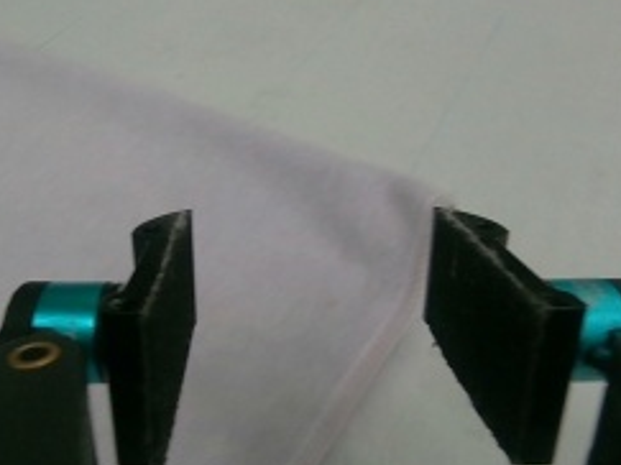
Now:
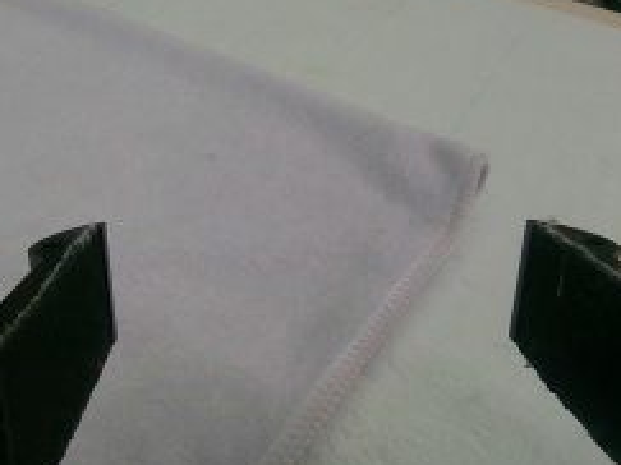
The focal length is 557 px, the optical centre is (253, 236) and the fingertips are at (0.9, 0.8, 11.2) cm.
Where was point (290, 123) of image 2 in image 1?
[235, 171]
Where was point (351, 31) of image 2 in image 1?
[310, 38]
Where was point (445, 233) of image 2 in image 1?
[405, 298]
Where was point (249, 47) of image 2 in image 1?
[196, 74]
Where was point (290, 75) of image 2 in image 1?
[239, 106]
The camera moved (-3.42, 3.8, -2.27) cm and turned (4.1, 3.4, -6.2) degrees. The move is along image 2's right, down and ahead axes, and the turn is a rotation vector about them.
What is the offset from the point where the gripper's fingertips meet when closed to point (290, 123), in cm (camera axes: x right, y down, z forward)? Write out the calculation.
Same point in image 1: (235, 171)
Lens distortion: small
Without the rotation = (235, 171) rotated by (-4.1, -3.4, 6.2) degrees = (207, 208)
Parallax in y = 208 - 123 = 85 px
Pixels from centre = 208 - 236 = -28 px
Depth = (focal length · move down - pixels from centre · move ahead) / parallax = (557 · 3.8 - (-28) · (-2.27)) / 85 = (2116.6 - 63.56) / 85 = 2053.04 / 85 = 24.2 cm
Right of the camera = (x - centre x) · depth / focal length = (290 - 253) · 24.2 / 557 = 1.6 cm
Down from the camera = (y - centre y) · depth / focal length = (123 - 236) · 24.2 / 557 = -4.9 cm
Offset = (right, down, depth) - fingertips = (1.6, -4.9, 24.2) - (0.9, 0.8, 11.2) = (0.7, -5.7, 13.0) cm
Between the fingers? no
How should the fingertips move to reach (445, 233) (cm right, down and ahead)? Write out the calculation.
Same point in image 1: (405, 298)
Lens distortion: small
Without the rotation = (405, 298) rotated by (-4.1, -3.4, 6.2) degrees = (362, 352)
Parallax in y = 352 - 233 = 119 px
Pixels from centre = 352 - 236 = 116 px
Depth = (focal length · move down - pixels from centre · move ahead) / parallax = (557 · 3.8 - 116 · (-2.27)) / 119 = (2116.6 - (-263.32)) / 119 = 2379.92 / 119 = 20.0 cm
Right of the camera = (x - centre x) · depth / focal length = (445 - 253) · 20.0 / 557 = 6.9 cm
Down from the camera = (y - centre y) · depth / focal length = (233 - 236) · 20.0 / 557 = -0.1 cm
Offset = (right, down, depth) - fingertips = (6.9, -0.1, 20.0) - (0.9, 0.8, 11.2) = (6.0, -0.9, 8.8) cm
Between the fingers? no
